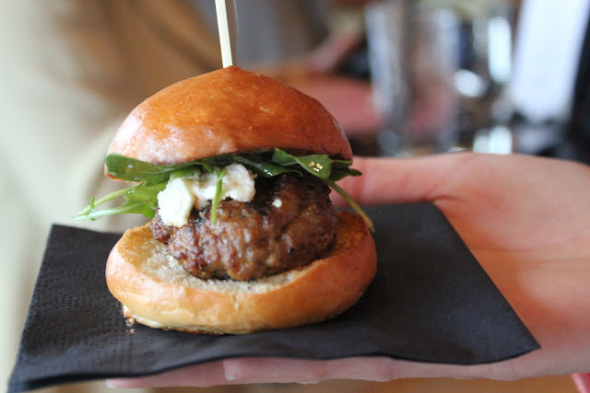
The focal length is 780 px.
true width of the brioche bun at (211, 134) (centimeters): 6.3
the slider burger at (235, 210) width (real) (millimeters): 66
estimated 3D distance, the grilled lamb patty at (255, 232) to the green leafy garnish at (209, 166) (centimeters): 2.0
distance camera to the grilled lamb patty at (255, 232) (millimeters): 187
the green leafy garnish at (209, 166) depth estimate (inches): 7.5
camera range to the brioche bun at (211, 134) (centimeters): 18.2
